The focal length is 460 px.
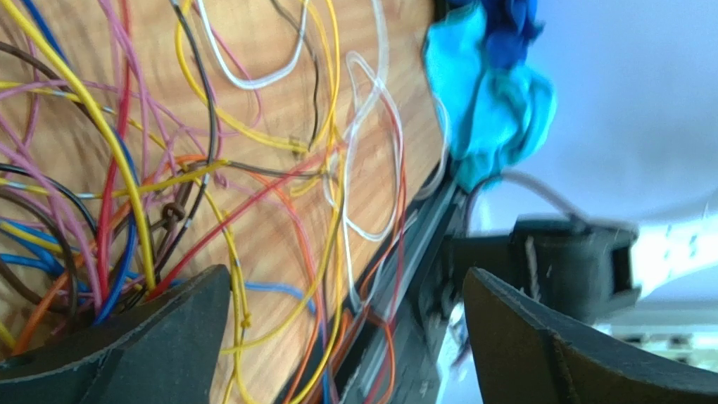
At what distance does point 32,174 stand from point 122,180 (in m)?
0.025

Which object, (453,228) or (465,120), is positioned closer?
(453,228)

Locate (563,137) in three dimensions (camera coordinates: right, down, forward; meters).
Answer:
(0.284, -0.089, 0.645)

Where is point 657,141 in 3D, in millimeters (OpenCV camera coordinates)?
(391, -79, 609)

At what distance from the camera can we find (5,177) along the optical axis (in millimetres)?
98

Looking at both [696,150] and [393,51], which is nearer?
[393,51]

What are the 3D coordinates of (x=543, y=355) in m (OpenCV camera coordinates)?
(0.036, 0.030, 0.088)

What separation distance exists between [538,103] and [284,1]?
416mm

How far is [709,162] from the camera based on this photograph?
597 millimetres

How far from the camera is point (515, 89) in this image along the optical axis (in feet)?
1.708

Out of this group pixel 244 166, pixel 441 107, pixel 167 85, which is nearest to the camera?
pixel 167 85

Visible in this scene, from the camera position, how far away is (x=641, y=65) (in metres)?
0.586

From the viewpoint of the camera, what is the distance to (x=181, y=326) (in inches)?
4.13

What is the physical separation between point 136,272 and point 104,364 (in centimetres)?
5.7

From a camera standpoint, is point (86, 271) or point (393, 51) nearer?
point (86, 271)

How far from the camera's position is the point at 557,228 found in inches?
14.33

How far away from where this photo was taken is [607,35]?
58.6 cm

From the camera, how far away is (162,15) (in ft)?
0.486

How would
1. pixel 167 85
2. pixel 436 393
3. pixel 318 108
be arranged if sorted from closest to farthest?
pixel 167 85
pixel 318 108
pixel 436 393

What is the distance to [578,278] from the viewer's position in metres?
0.347

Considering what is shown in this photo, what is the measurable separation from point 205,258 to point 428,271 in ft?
0.792

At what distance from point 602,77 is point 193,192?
1.985 ft
